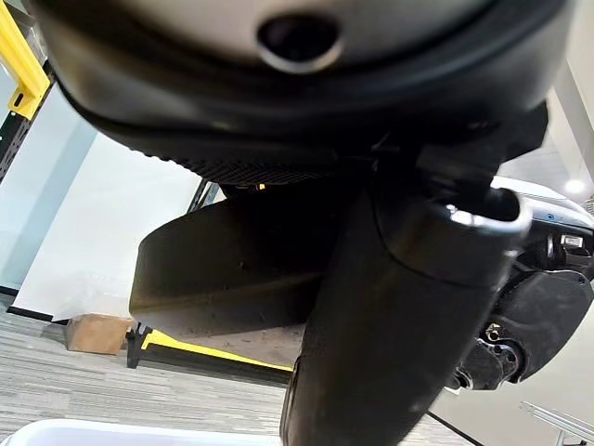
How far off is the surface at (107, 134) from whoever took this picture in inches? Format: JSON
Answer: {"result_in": 2.5}
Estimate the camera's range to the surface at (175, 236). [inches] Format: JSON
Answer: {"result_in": 4.1}
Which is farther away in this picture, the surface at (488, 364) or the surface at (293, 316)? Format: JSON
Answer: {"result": "surface at (488, 364)"}
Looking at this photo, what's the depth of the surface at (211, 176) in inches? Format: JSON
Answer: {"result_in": 3.2}
